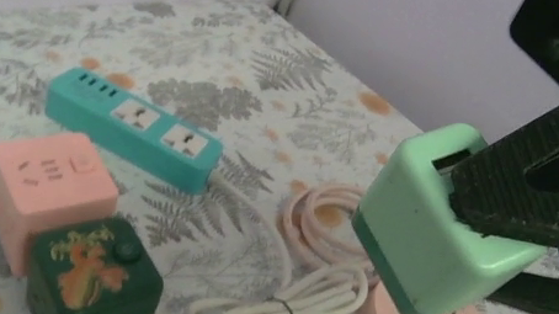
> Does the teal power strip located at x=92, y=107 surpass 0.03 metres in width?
yes
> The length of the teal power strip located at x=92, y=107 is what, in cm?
15.9 centimetres or so.
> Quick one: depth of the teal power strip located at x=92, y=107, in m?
The teal power strip located at x=92, y=107 sits about 0.454 metres away.
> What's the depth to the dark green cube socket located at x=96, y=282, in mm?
About 267 millimetres from the camera.
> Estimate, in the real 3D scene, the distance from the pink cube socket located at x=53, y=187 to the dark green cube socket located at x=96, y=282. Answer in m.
The distance is about 0.069 metres.
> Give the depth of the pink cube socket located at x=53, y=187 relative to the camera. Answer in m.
That's 0.303 metres.
